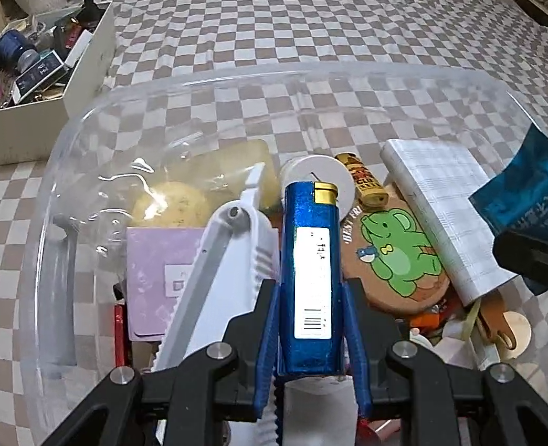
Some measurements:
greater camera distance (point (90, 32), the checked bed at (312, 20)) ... checked bed at (312, 20)
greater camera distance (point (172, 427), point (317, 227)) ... point (317, 227)
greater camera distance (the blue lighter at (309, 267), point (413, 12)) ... point (413, 12)
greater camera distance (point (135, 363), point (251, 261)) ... point (135, 363)
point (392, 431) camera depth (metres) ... 0.161
